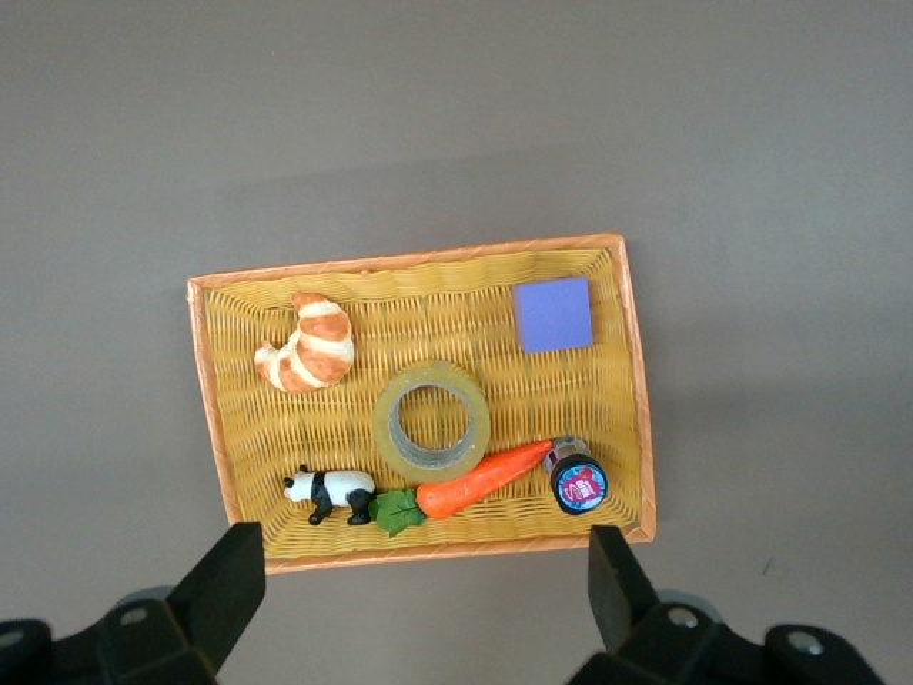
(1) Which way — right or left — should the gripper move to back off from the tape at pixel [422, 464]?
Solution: right
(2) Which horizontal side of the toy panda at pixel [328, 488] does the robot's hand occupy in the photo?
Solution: right
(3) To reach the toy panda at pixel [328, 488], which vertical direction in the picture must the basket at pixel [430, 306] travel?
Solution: down
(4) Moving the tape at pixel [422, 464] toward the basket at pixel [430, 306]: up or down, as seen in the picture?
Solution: up
